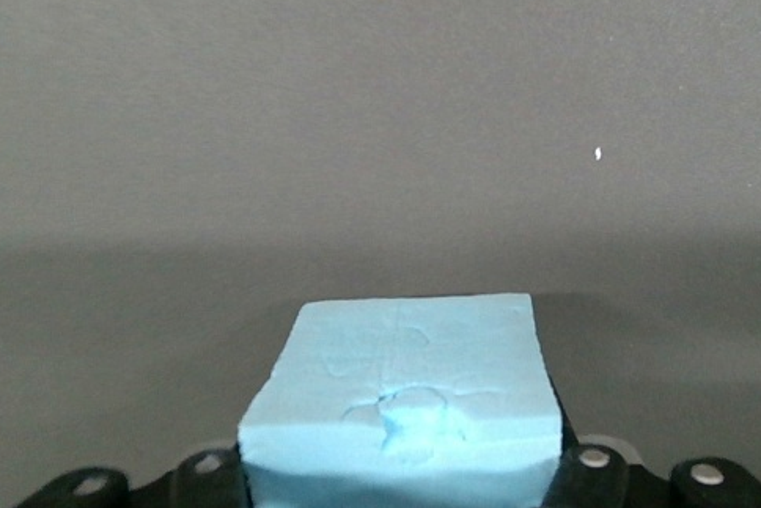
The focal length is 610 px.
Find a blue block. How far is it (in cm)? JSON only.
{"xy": [401, 428], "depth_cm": 11.5}
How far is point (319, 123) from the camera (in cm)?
18.2
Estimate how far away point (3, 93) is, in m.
0.182
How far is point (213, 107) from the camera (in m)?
0.182
